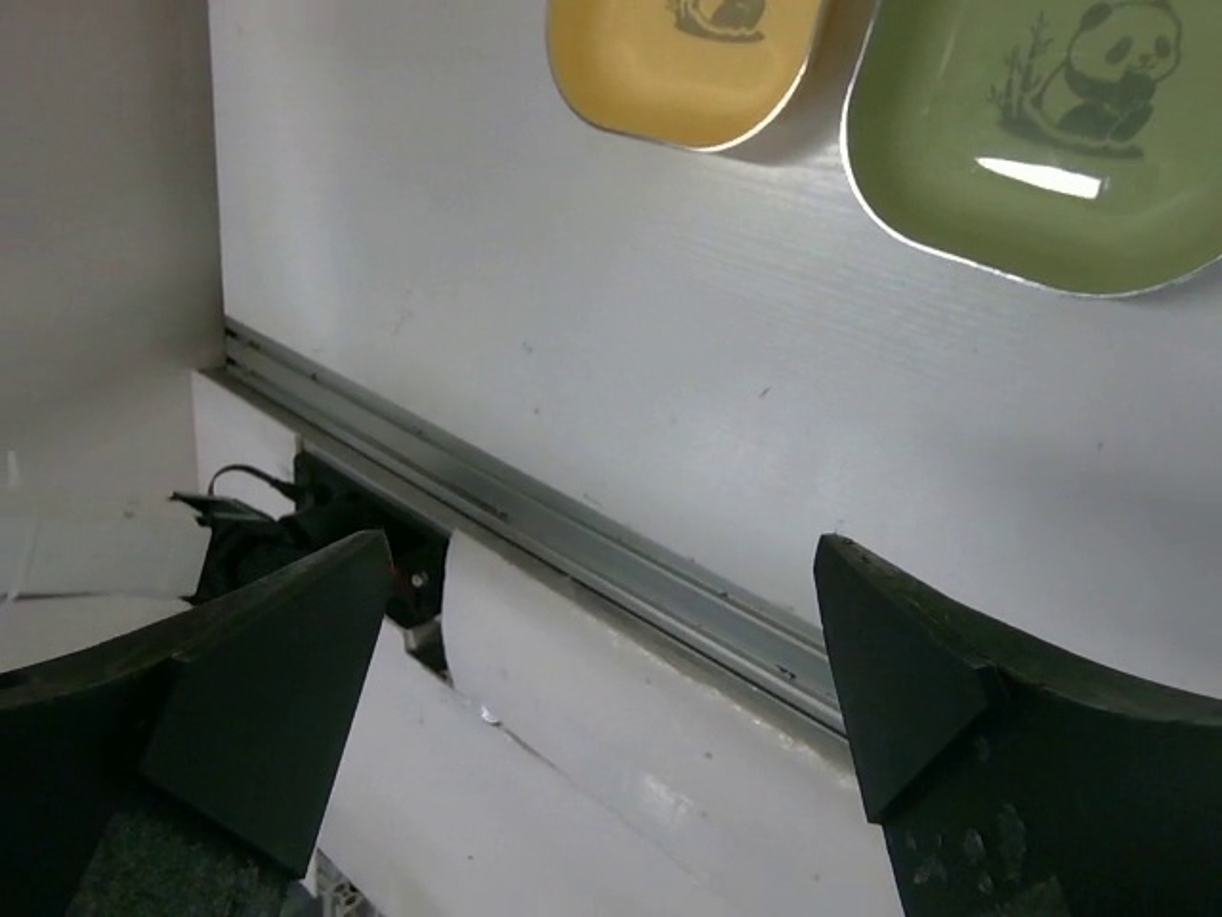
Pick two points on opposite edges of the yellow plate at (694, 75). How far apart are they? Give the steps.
Actual span ≈ 11.8 cm
Edges: (554, 75), (800, 75)
Span in the image = 800 - 554 = 246 px
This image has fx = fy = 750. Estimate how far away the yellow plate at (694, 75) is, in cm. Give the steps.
Depth = focal length · actual span / span in the image = 750 · 11.8 / 246 = 36.0 cm
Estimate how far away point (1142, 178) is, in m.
0.26
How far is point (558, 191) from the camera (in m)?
0.42
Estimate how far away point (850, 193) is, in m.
0.33
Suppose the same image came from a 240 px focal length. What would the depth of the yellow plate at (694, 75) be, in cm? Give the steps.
Depth = focal length · actual span / span in the image = 240 · 11.8 / 246 = 11.5 cm
